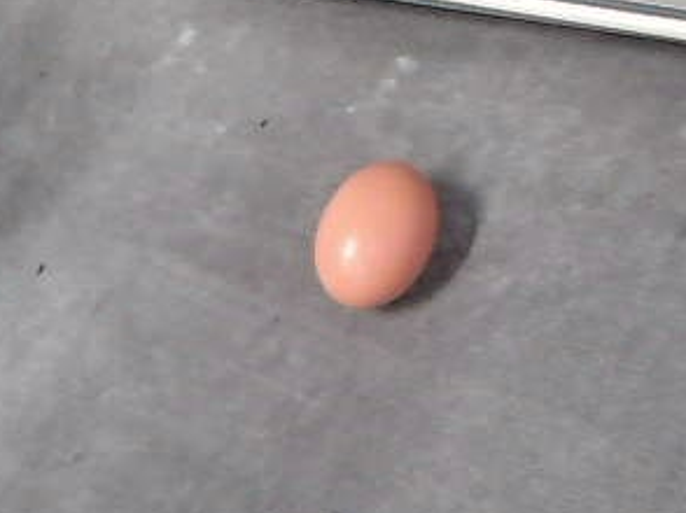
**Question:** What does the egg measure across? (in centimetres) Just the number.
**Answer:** 4

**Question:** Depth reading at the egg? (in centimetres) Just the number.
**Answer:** 38

